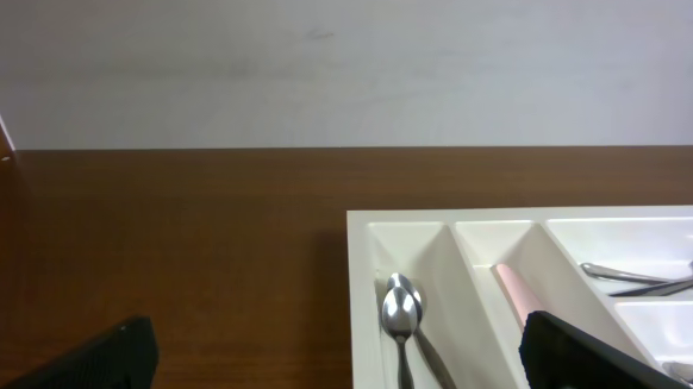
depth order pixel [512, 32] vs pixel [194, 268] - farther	pixel [512, 32]
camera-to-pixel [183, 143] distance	61cm
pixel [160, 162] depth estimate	58cm
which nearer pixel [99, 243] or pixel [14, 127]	pixel [99, 243]
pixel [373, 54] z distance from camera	55cm
